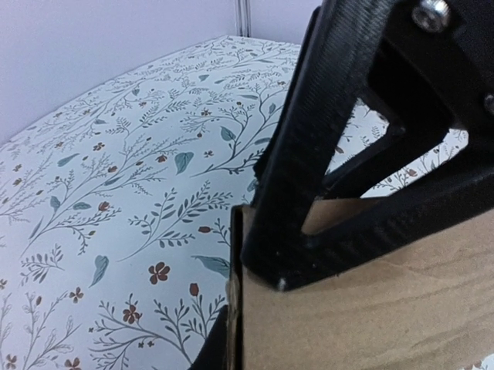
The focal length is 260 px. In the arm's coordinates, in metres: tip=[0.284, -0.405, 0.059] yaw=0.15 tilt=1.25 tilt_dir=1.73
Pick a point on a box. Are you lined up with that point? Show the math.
Box: at (414, 308)
Spot straight below the gripper: (245, 317)
Offset right in the image ≈ 0.046 m
Offset up in the image ≈ -0.015 m (measured parallel to the ground, though from here the point appears above the landing spot)
Image right, in the arm's axes = (cos(yaw), sin(yaw)) = (cos(0.15), sin(0.15)) = (0.989, 0.149)
Image up, in the arm's axes = (-sin(yaw), cos(yaw)) = (-0.149, 0.989)
Move = offset right × image right + offset up × image up = 0.046 × (0.989, 0.149) + (-0.015) × (-0.149, 0.989) = (0.048, -0.008) m
New position = tip + move = (0.284, -0.405) + (0.048, -0.008) = (0.332, -0.413) m
Length of the move = √(0.048² + (-0.008)²) = 0.049 m
Lined up (within 0.02 m)? 0.049 ≥ 0.02, so no
